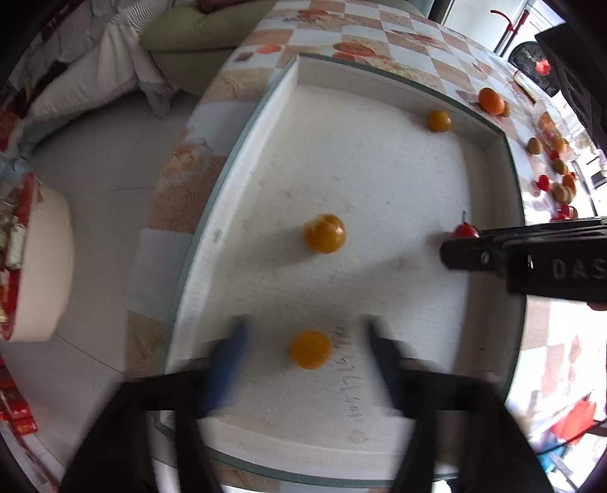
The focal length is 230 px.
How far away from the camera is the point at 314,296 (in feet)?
0.433

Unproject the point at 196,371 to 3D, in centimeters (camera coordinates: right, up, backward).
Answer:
(-4.0, -4.2, -7.3)

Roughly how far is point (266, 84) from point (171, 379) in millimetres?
235

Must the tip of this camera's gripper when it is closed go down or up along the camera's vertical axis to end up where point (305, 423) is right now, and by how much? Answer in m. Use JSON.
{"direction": "down", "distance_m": 0.064}

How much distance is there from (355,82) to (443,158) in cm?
10.1

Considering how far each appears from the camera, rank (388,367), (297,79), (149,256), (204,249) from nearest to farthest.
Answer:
1. (388,367)
2. (204,249)
3. (149,256)
4. (297,79)

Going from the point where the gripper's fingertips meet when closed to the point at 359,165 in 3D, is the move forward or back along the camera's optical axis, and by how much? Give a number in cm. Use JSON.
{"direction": "forward", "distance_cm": 2.2}

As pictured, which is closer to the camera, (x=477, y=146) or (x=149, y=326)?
(x=149, y=326)

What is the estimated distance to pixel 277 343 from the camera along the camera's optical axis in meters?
0.126

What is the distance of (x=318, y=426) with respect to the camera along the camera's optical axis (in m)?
0.115

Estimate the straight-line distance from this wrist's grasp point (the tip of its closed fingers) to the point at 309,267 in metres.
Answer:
0.030

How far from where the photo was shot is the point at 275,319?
5.08 inches

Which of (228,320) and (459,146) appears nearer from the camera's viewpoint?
(228,320)

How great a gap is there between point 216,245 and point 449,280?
151 millimetres

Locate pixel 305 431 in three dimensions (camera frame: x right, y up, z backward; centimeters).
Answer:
(0.0, -10.5, -11.5)

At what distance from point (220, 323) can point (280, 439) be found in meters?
0.083

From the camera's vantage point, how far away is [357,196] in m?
0.147

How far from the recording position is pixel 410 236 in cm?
14.2

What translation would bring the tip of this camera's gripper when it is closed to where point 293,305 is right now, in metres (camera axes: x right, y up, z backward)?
(-0.007, 0.008, 0.000)

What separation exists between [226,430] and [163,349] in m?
0.063

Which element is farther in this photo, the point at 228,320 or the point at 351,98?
the point at 351,98

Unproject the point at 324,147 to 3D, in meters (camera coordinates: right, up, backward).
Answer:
(0.013, 0.080, -0.155)

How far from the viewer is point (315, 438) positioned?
0.373ft

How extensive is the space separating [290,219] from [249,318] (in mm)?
65

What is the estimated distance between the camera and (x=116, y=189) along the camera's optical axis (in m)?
0.754

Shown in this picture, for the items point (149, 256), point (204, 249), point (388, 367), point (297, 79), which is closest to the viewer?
point (388, 367)

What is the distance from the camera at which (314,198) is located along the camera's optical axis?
0.146 m
